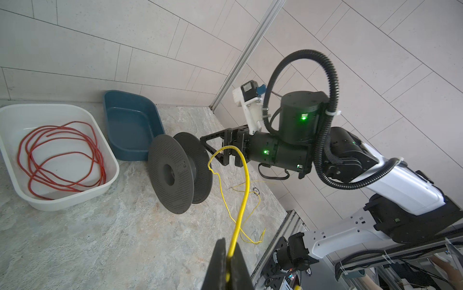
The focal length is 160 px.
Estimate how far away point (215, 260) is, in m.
0.074
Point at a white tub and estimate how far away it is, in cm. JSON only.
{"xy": [57, 114], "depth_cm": 41.4}
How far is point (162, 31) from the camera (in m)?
0.533
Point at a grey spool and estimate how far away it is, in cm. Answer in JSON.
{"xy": [169, 167], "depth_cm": 42.9}
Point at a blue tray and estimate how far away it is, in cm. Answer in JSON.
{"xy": [134, 124], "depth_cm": 58.2}
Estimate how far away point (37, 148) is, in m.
0.380
